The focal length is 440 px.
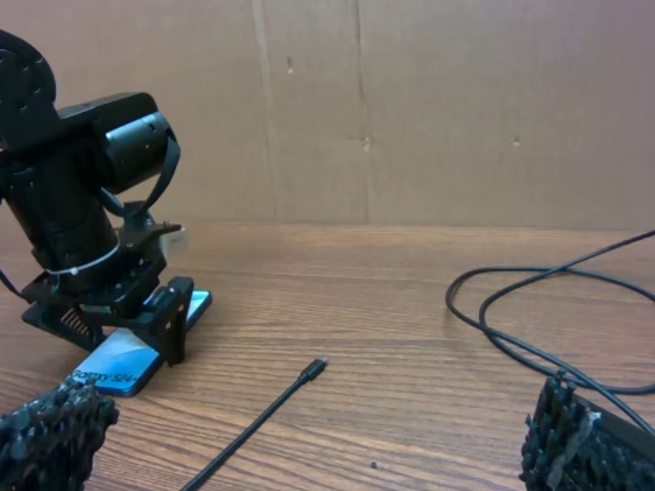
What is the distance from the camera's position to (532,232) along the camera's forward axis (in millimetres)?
574

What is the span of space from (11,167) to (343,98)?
0.413 m

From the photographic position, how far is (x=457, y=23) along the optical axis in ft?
1.703

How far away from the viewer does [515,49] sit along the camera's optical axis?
0.512 m

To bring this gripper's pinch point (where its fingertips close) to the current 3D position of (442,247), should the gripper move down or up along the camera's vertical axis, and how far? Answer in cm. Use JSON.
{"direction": "up", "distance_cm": 3.2}

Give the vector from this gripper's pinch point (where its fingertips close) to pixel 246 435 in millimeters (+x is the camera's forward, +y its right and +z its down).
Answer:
(226, -57, 104)

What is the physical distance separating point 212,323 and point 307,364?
0.128m

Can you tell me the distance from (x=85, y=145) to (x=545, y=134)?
497 mm

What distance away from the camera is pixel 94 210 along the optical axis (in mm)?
328

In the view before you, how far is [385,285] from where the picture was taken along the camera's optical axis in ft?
1.621

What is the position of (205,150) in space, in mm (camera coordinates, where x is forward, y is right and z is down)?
(696, -193, -150)

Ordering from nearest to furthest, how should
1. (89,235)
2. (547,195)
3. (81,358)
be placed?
(89,235), (81,358), (547,195)

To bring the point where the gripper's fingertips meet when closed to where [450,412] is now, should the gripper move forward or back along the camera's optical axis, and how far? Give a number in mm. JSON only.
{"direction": "forward", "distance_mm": 229}

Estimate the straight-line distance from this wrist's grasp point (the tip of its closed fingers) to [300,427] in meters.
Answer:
0.252

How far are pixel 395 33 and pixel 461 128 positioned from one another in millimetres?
145

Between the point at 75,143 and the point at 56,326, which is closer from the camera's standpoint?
the point at 75,143

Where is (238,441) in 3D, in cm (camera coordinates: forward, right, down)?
(31.7, -6.4, 14.1)

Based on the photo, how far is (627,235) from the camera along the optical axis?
1.782 ft

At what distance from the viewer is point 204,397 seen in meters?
0.363

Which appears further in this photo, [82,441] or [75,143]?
[75,143]

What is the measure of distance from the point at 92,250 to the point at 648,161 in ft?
1.939

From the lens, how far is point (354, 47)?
566 mm

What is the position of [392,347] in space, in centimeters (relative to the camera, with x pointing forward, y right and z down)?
(39.7, 5.8, 9.1)

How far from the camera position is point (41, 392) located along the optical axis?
388mm

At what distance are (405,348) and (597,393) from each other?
14.6 cm

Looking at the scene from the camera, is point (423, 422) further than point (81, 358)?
No

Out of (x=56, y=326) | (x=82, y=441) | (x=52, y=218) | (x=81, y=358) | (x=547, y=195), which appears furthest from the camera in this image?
(x=547, y=195)
